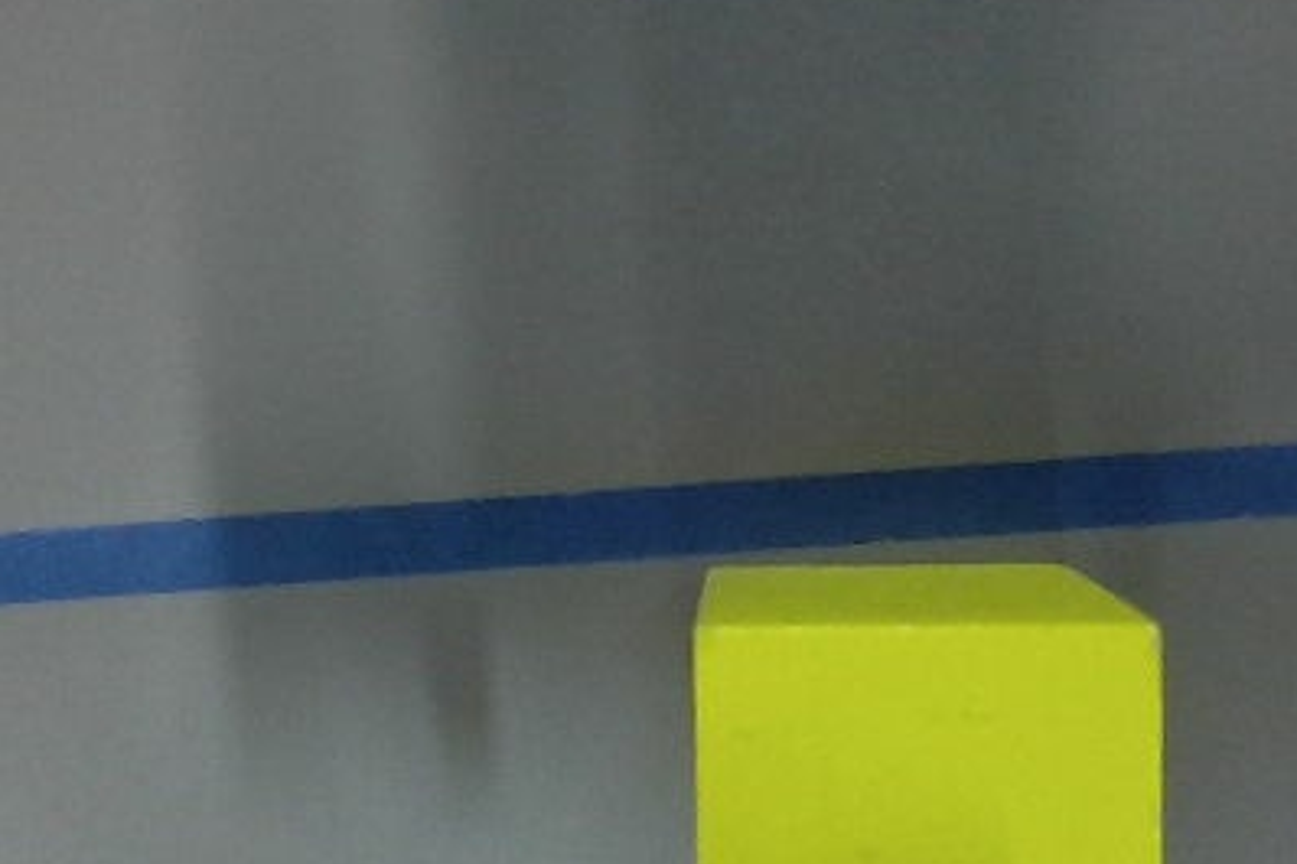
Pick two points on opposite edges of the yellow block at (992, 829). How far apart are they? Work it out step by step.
Physical span ~ 4.9 cm
Endpoints: (699, 829), (1158, 829)
Apparent span = 1158 - 699 = 459 px
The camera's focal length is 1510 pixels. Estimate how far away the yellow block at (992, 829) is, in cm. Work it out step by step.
Depth = focal length * physical span / apparent span = 1510 * 4.9 / 459 = 16.1 cm
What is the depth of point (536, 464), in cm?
20.7
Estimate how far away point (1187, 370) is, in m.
0.205
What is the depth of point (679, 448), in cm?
20.7
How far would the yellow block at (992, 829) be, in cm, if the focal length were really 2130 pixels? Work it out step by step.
Depth = focal length * physical span / apparent span = 2130 * 4.9 / 459 = 22.7 cm
